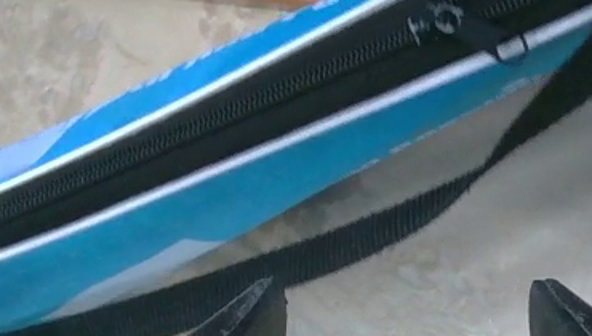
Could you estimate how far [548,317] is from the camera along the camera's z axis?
0.391 ft

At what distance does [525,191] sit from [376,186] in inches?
2.87

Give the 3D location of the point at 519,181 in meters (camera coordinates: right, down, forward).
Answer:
(0.094, 0.005, 0.282)

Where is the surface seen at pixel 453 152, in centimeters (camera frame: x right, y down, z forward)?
(7.0, -0.7, 30.2)

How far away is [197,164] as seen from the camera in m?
0.190

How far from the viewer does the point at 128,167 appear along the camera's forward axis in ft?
0.630

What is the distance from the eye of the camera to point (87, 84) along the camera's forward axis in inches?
19.03

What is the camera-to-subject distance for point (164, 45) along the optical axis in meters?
0.441

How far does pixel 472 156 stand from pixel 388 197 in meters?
0.046

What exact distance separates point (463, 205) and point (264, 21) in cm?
16.2

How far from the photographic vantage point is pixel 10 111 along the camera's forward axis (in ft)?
1.761

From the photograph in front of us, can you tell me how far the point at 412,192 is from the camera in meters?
0.312

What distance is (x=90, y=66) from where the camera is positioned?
48.4 cm

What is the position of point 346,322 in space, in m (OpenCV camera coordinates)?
(0.024, 0.073, 0.324)

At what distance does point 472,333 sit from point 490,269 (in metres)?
0.028

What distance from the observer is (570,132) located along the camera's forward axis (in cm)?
27.1
